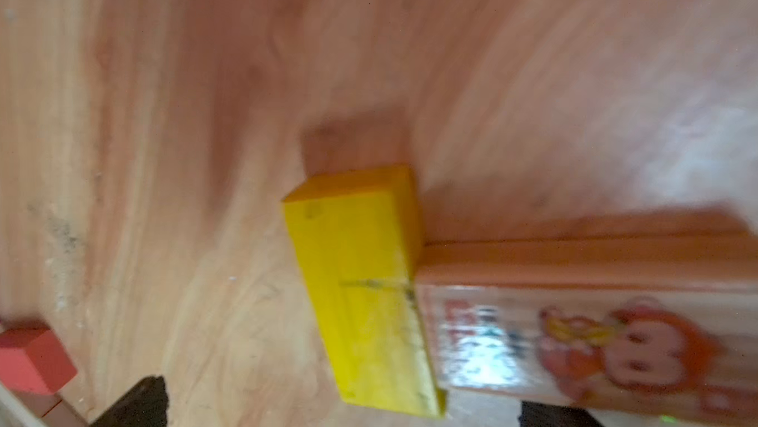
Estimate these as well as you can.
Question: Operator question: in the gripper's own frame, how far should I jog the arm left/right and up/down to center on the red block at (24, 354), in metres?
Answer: Left: 0.171 metres, then down: 0.076 metres.

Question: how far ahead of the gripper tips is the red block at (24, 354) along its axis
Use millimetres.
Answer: Around 75 millimetres.

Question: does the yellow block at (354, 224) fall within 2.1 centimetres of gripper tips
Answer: No.

